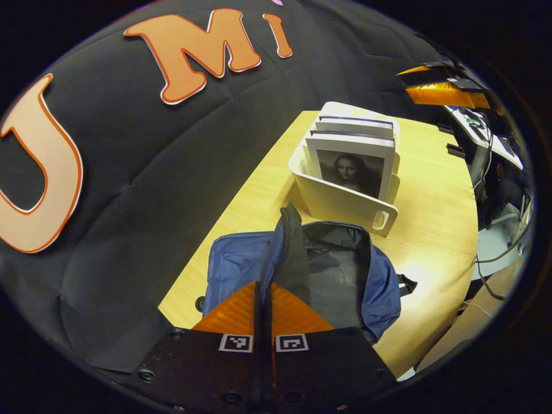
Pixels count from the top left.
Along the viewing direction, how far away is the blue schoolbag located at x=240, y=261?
Approximately 0.365 m.

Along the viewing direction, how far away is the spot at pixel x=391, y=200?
Approximately 0.399 m.

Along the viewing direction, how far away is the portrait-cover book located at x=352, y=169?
Approximately 0.338 m.

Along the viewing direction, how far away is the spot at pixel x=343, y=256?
Approximately 0.383 m.

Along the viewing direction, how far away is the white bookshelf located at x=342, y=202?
Approximately 0.371 m.

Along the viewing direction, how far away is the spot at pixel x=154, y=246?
Approximately 0.372 m.

